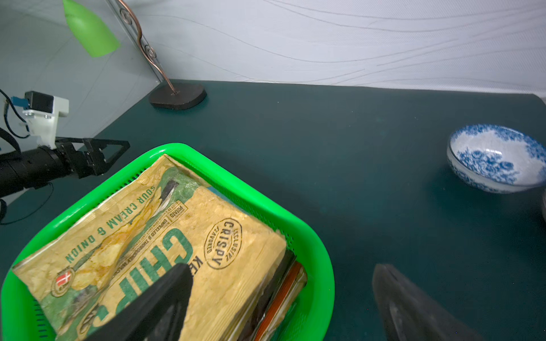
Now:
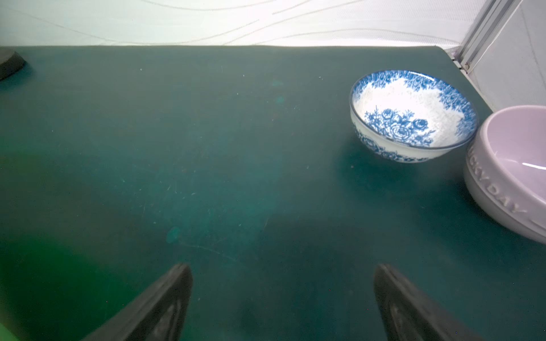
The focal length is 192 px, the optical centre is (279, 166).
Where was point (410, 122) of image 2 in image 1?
[497, 163]
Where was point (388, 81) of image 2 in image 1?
[480, 131]
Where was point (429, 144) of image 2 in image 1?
[513, 182]
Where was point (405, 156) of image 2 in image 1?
[491, 187]
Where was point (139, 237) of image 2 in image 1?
[304, 209]
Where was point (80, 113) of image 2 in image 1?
[248, 130]
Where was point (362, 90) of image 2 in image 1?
[457, 136]
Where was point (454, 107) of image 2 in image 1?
[538, 157]
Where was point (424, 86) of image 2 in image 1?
[512, 138]
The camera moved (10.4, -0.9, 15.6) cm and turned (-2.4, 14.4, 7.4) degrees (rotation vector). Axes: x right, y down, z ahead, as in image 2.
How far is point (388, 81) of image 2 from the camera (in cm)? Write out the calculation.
Match in image 1: (480, 131)
Lens distortion: small, but non-square pixels can throw off triangulation
Depth by eye ~ 24.0 cm
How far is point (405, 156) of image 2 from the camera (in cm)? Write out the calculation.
Match in image 1: (491, 187)
Lens distortion: small
Corrected for the turn = (491, 187) rotated by (2.4, -14.4, -7.4) degrees = (406, 156)
Disparity in x = 406 - 405 = 1 px, too small to triangulate
Depth by eye ~ 18.6 cm
